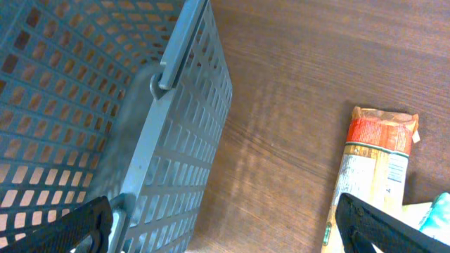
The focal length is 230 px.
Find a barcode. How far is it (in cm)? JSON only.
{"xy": [397, 160], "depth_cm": 32.8}
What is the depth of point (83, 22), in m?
0.340
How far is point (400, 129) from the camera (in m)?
0.342
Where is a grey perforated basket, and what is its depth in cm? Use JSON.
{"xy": [99, 140], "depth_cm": 44.5}
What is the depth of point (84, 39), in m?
0.353
